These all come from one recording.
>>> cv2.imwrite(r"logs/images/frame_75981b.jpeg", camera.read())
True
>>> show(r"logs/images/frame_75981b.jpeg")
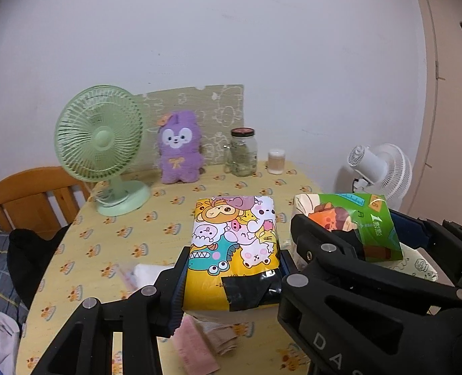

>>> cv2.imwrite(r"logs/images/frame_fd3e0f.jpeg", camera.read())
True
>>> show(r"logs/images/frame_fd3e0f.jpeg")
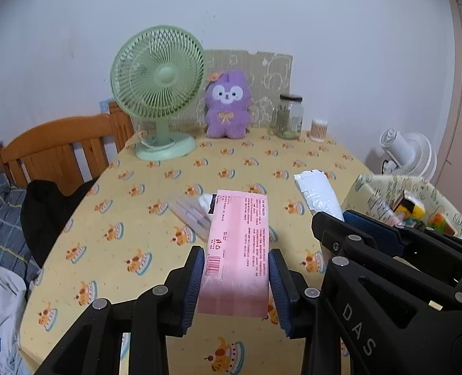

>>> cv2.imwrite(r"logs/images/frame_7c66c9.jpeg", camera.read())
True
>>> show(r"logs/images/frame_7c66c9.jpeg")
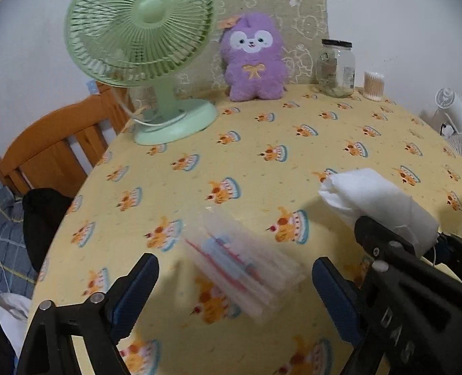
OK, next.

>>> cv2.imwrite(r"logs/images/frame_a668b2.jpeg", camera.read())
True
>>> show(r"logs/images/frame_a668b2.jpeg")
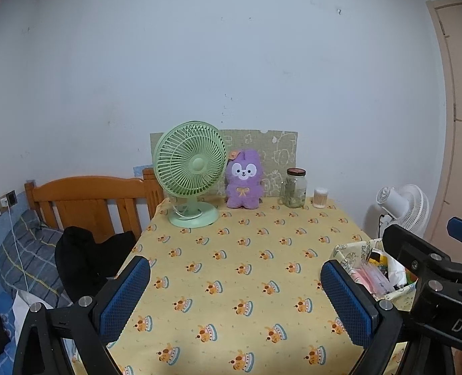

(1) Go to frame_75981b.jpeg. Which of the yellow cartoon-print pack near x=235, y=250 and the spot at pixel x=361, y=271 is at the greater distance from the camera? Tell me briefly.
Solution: Looks like the yellow cartoon-print pack near x=235, y=250.
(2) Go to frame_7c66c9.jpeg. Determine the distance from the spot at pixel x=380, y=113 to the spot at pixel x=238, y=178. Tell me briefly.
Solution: The distance is about 0.351 m.
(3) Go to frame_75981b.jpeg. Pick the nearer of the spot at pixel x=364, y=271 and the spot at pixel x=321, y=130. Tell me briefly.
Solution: The spot at pixel x=364, y=271 is nearer.
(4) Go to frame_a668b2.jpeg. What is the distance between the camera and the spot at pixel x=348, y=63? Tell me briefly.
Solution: The spot at pixel x=348, y=63 sits about 0.670 m away.
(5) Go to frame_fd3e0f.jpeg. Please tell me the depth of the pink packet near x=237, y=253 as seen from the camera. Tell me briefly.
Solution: Maybe 0.118 m.
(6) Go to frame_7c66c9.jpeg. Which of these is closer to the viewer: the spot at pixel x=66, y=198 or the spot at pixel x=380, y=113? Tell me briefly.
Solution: The spot at pixel x=380, y=113 is nearer the lens.
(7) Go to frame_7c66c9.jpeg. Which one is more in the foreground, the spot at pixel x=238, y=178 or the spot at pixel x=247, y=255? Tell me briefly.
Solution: The spot at pixel x=247, y=255 is nearer.
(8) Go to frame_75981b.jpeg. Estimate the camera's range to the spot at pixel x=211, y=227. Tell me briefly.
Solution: Close to 0.113 m.
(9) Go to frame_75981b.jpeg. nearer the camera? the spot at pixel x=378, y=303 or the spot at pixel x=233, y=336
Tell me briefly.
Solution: The spot at pixel x=378, y=303 is the nearer one.
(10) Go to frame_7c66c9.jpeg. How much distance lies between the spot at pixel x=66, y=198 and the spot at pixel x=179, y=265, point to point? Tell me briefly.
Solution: 0.719 m
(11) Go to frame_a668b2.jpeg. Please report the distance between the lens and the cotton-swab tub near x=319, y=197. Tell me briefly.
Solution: That's 0.747 m.
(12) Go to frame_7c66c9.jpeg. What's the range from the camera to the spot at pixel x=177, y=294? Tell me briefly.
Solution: 0.140 m, roughly.
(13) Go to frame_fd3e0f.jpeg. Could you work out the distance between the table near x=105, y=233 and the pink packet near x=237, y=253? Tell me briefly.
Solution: Just about 0.266 m.
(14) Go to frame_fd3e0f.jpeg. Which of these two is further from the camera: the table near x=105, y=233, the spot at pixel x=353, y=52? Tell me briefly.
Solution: The spot at pixel x=353, y=52 is more distant.
